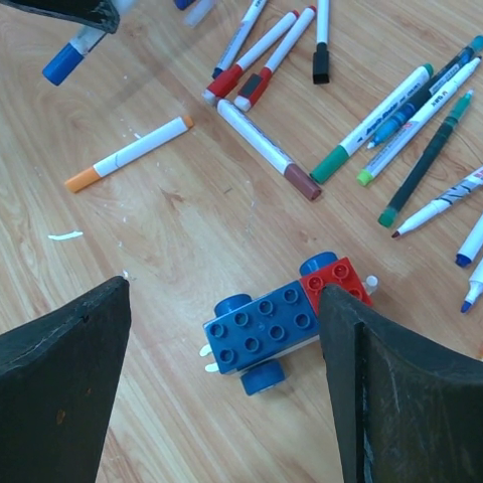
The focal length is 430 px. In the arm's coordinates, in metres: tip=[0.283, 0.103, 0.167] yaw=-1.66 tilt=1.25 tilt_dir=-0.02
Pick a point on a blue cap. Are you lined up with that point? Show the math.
Blue cap: at (67, 59)
Where the gripper would land if it went straight down: (269, 335)
Gap right in the picture ≈ -0.138 m
Gap up in the picture ≈ 0.196 m
Picture right, in the arm's axes = (cos(yaw), sin(yaw)) = (cos(-1.66), sin(-1.66)) = (-0.089, -0.996)
Picture up, in the arm's axes = (-sin(yaw), cos(yaw)) = (0.996, -0.089)
Move = gap right × picture right + gap up × picture up = -0.138 × (-0.089, -0.996) + 0.196 × (0.996, -0.089) = (0.207, 0.120) m
New position = tip + move = (0.283, 0.103) + (0.207, 0.120) = (0.490, 0.223) m
Distance to move = √(0.207² + 0.120²) = 0.239 m
Lined up (within 0.02 m)? 0.239 ≥ 0.02, so no
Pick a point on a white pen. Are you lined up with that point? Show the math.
White pen: at (477, 236)
Where the gripper would land if it went straight down: (269, 335)
Gap right in the picture ≈ 0.130 m
Gap up in the picture ≈ 0.062 m
Picture right, in the arm's axes = (cos(yaw), sin(yaw)) = (cos(-1.66), sin(-1.66)) = (-0.089, -0.996)
Picture up, in the arm's axes = (-sin(yaw), cos(yaw)) = (0.996, -0.089)
Move = gap right × picture right + gap up × picture up = 0.130 × (-0.089, -0.996) + 0.062 × (0.996, -0.089) = (0.050, -0.135) m
New position = tip + move = (0.283, 0.103) + (0.050, -0.135) = (0.333, -0.032) m
Distance to move = √(0.050² + (-0.135)²) = 0.144 m
Lined up (within 0.02 m)? 0.144 ≥ 0.02, so no
